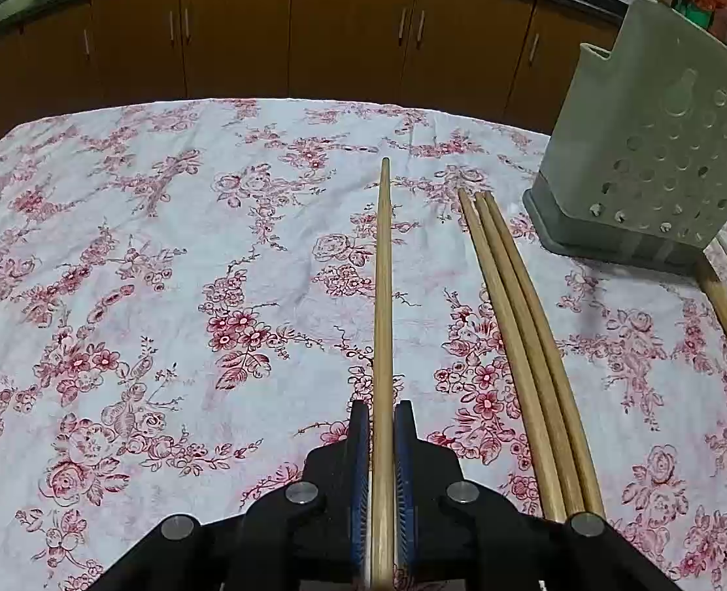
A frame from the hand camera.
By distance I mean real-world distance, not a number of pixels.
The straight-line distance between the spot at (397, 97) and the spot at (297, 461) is 135.7 centimetres.
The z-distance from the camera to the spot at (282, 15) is 103.1 centimetres.
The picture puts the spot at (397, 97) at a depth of 125.6 centimetres.
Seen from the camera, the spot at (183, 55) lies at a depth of 110.6 centimetres.
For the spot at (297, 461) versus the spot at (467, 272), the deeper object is the spot at (467, 272).
